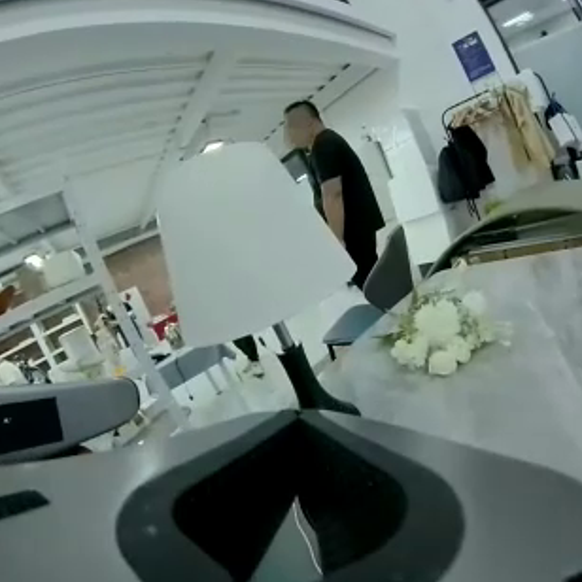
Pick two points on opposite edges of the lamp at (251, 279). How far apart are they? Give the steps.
Actual size ~ 17.5 cm
Opposite edges: (172, 281), (349, 277)
Apparent size = sqrt((349 - 172)**2 + (281 - 277)**2) = 177 px
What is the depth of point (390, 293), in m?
1.146
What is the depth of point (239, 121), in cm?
347.2
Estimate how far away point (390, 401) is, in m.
0.357
